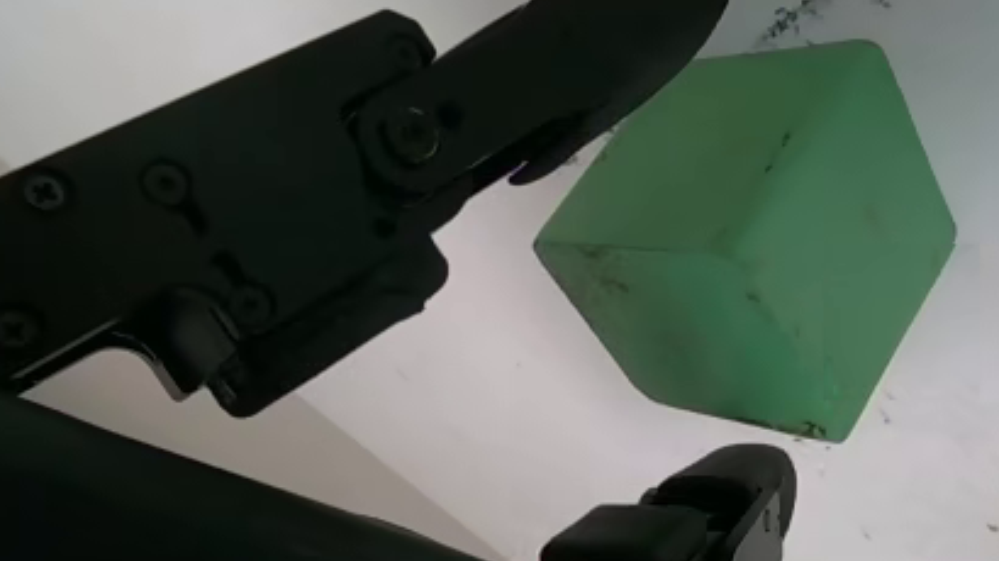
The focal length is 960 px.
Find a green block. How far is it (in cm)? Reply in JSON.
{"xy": [756, 237], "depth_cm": 14.1}
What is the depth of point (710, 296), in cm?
15.1
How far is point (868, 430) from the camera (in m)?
0.26
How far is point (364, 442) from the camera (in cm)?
72.3
